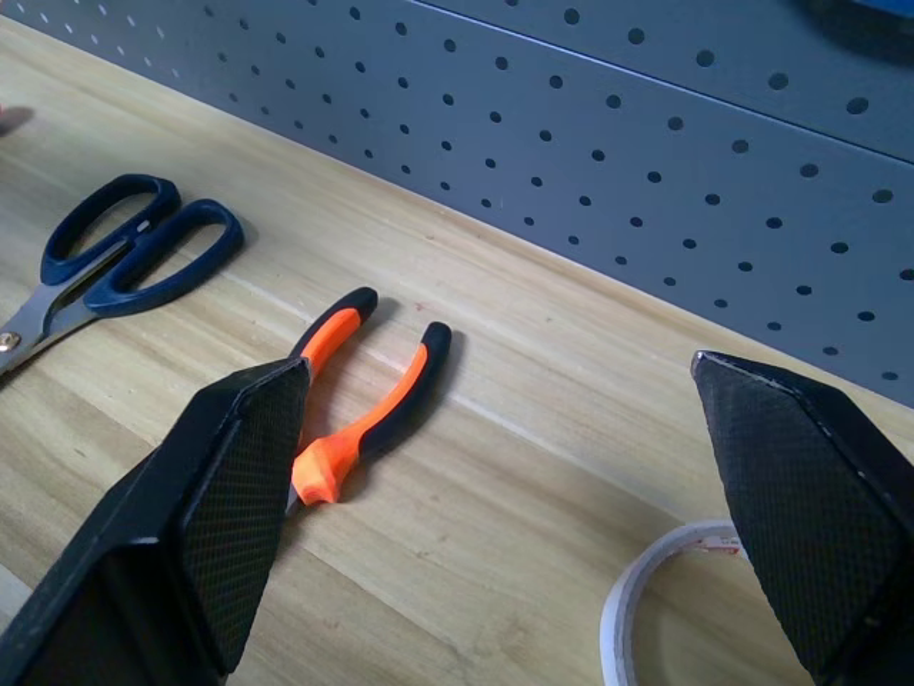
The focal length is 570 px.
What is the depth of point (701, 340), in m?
0.247
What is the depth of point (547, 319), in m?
0.253
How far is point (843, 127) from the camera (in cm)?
17.7
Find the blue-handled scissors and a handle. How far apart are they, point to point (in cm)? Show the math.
Blue-handled scissors: at (140, 243), depth ≈ 26.8 cm
Handle: at (59, 267), depth ≈ 25.6 cm
Offset across the image ≈ 3.4 cm
Depth offset = 26.8 - 25.6 = 1.2 cm
Total distance = sqrt(offset across the image^2 + depth offset^2) = sqrt(3.4^2 + 1.2^2) = 3.6 cm
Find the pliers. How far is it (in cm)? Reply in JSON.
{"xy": [322, 465], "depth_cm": 19.1}
